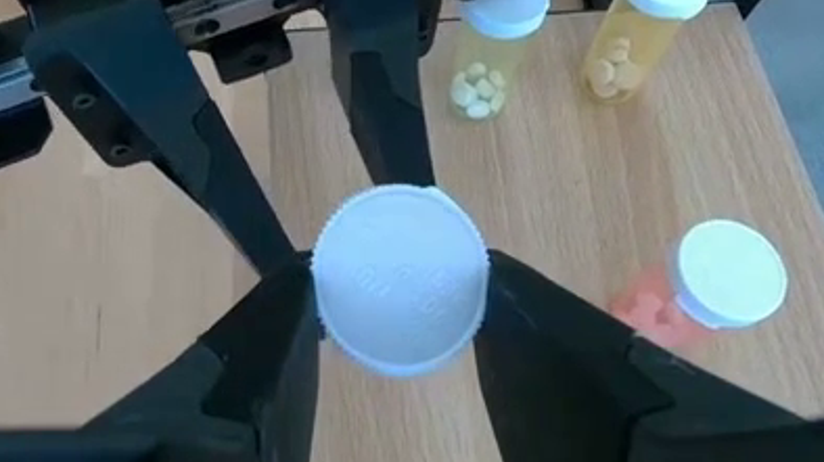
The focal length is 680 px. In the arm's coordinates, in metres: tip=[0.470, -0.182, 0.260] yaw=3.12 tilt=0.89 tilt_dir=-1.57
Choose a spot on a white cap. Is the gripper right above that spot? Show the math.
White cap: at (398, 276)
Where the gripper would land: (401, 285)
Gap right in the picture ≈ -0.002 m
Gap up in the picture ≈ -0.007 m
Picture right, in the arm's axes = (cos(yaw), sin(yaw)) = (cos(3.12), sin(3.12)) = (-1.000, 0.022)
Picture up, in the arm's axes = (-sin(yaw), cos(yaw)) = (-0.022, -1.000)
Move = gap right · picture right + gap up · picture up = -0.002 · (-1.000, 0.022) + (-0.007) · (-0.022, -1.000) = (0.002, 0.007) m
Goal = tip + move = (0.470, -0.182) + (0.002, 0.007) = (0.472, -0.175) m
Length of the move = √(0.002² + 0.007²) = 0.007 m
Lined up (within 0.02 m)? 0.007 < 0.02, so yes
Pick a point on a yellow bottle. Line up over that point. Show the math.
Yellow bottle: at (641, 15)
Where the gripper would land: (401, 285)
Gap right in the picture ≈ 0.088 m
Gap up in the picture ≈ 0.116 m
Picture right, in the arm's axes = (cos(yaw), sin(yaw)) = (cos(3.12), sin(3.12)) = (-1.000, 0.022)
Picture up, in the arm's axes = (-sin(yaw), cos(yaw)) = (-0.022, -1.000)
Move = gap right · picture right + gap up · picture up = 0.088 · (-1.000, 0.022) + 0.116 · (-0.022, -1.000) = (-0.091, -0.114) m
Goal = tip + move = (0.470, -0.182) + (-0.091, -0.114) = (0.379, -0.296) m
Length of the move = √((-0.091)² + (-0.114)²) = 0.146 m
Lined up before the move (within 0.02 m)? 0.146 ≥ 0.02, so no
